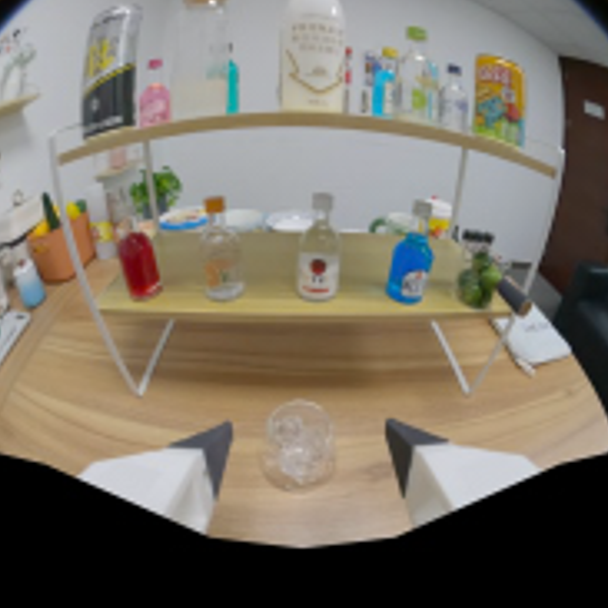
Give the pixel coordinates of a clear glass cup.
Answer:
(297, 443)

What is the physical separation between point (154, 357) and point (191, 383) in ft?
0.28

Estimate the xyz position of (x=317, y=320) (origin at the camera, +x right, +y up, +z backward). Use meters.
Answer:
(0.012, -0.016, -0.268)

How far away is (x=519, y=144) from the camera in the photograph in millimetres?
177

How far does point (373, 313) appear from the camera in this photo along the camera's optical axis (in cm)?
26.6

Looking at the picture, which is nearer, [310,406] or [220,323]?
[310,406]

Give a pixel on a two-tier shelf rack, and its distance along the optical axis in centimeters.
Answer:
(304, 300), 28.0 centimeters

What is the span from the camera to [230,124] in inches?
6.54

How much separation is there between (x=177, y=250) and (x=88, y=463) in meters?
0.33

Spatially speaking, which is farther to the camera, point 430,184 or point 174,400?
point 430,184

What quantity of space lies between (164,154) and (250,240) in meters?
1.92

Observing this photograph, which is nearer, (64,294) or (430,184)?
(64,294)

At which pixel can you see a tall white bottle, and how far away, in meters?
(313,44), 0.146 meters

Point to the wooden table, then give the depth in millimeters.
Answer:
[81,397], 329 millimeters

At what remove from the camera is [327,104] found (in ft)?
0.58

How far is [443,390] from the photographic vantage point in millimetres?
379

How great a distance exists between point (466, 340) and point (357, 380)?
0.760 ft

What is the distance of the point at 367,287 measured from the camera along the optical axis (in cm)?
30.3

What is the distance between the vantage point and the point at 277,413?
0.27 metres

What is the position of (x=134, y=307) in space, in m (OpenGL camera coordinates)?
(-0.175, -0.006, -0.264)

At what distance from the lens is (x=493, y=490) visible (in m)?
0.05
